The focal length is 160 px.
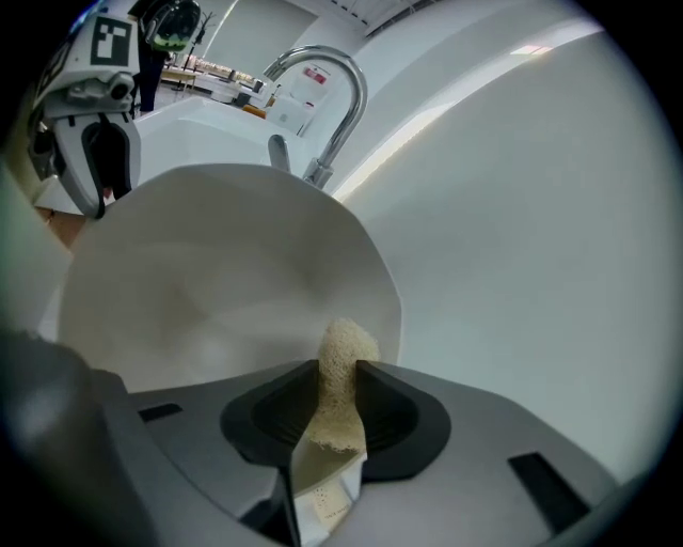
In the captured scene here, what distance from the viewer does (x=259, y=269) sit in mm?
194

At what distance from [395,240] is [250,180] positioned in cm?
29.9

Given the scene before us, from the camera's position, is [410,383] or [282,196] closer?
[410,383]

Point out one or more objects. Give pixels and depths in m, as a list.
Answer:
- sponge (344, 352): 0.117 m

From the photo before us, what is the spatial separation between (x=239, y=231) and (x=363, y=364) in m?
0.204

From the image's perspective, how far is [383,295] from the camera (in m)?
0.169

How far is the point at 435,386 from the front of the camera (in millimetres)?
61

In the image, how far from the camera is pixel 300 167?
0.431 meters

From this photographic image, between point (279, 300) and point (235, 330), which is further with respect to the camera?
point (279, 300)

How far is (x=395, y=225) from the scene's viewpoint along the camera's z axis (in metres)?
0.353

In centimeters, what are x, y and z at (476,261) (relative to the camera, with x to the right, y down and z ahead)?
(22.0, -3.0, 21.1)

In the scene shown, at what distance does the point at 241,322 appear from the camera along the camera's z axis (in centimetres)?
16.7

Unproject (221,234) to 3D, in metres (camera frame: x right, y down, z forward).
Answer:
(-0.146, -0.057, 0.173)

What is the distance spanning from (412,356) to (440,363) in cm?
5.1

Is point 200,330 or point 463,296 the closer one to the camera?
point 200,330

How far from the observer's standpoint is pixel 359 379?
101 millimetres

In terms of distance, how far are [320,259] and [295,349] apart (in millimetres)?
117

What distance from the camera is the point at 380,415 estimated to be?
75mm
